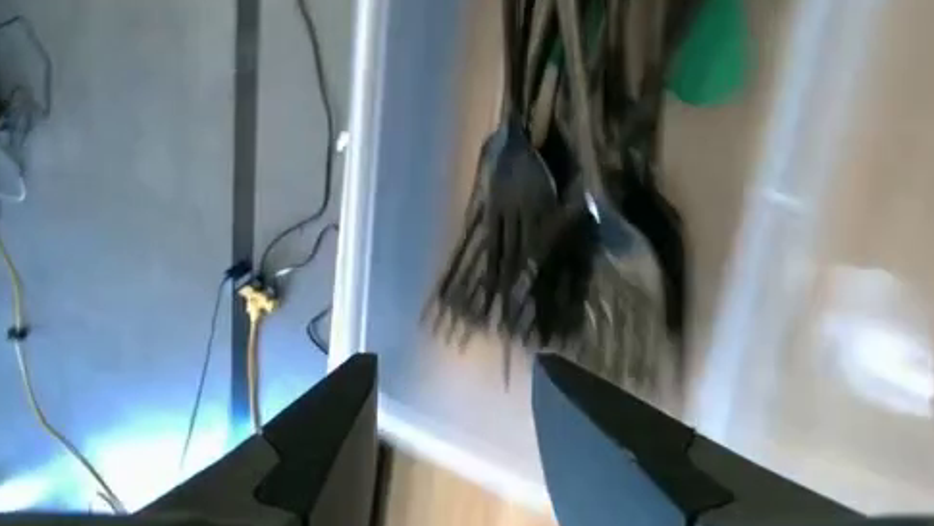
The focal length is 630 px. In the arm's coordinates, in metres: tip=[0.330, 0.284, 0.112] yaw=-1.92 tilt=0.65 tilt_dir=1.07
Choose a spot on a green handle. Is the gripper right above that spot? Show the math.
Green handle: at (730, 12)
Where the gripper would land: (652, 258)
Gap right in the picture ≈ 0.014 m
Gap up in the picture ≈ 0.070 m
Picture right, in the arm's axes = (cos(yaw), sin(yaw)) = (cos(-1.92), sin(-1.92)) = (-0.342, -0.940)
Picture up, in the arm's axes = (-sin(yaw), cos(yaw)) = (0.940, -0.342)
Move = gap right × picture right + gap up × picture up = 0.014 × (-0.342, -0.940) + 0.070 × (0.940, -0.342) = (0.061, -0.037) m
New position = tip + move = (0.330, 0.284) + (0.061, -0.037) = (0.391, 0.247) m
Length of the move = √(0.061² + (-0.037)²) = 0.071 m
Lined up (within 0.02 m)? 0.071 ≥ 0.02, so no
